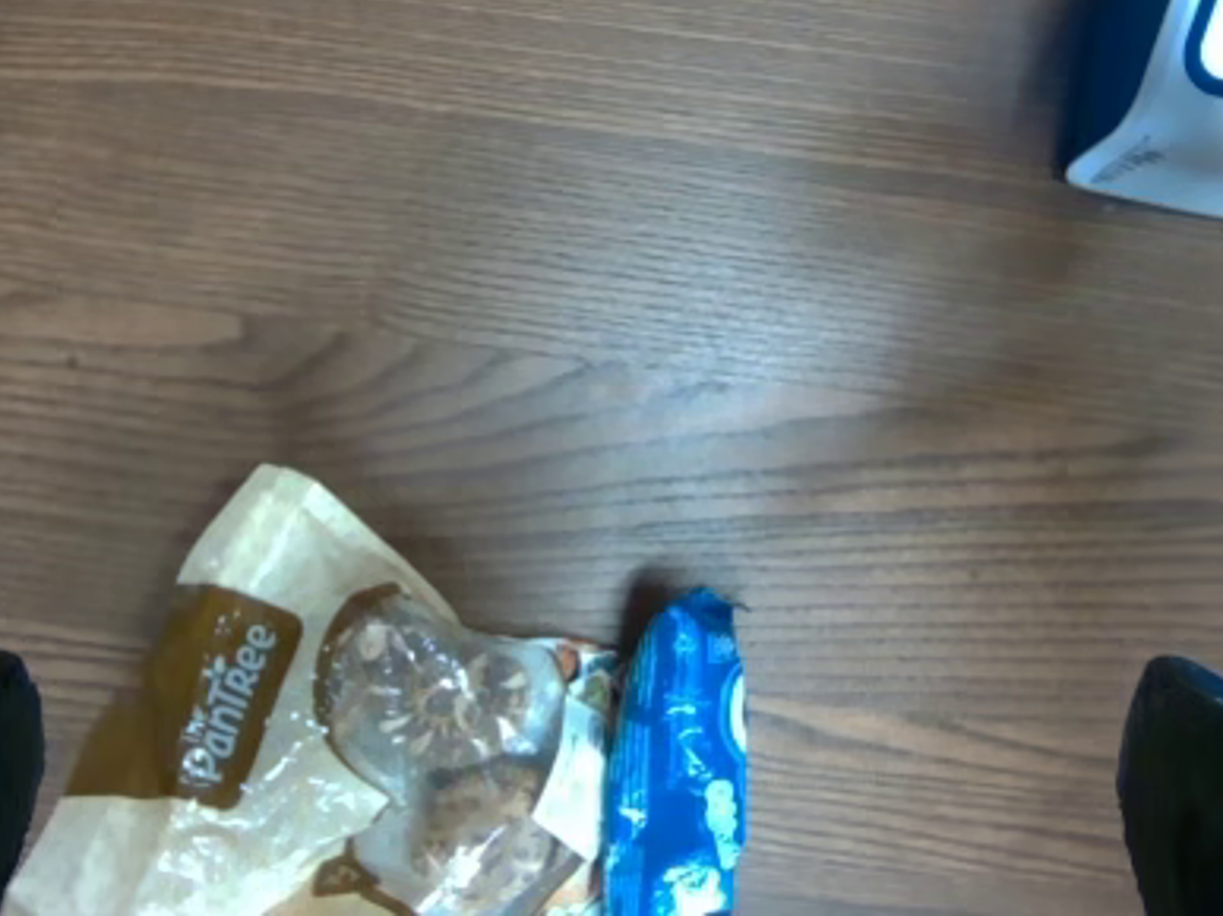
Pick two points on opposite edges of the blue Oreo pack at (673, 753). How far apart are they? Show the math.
Actual size ≈ 4.5 cm
Opposite edges: (614, 753), (744, 753)
Apparent size = 744 − 614 = 130 px
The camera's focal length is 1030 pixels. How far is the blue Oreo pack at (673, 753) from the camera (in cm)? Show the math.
Distance from the camera = focal length × actual size / apparent size = 1030 × 4.5 / 130 = 35.7 cm
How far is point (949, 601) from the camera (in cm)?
40.1
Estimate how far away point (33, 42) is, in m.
0.40
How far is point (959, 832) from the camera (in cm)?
39.7
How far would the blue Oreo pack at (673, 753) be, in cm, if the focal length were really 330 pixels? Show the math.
Distance from the camera = focal length × actual size / apparent size = 330 × 4.5 / 130 = 11.4 cm
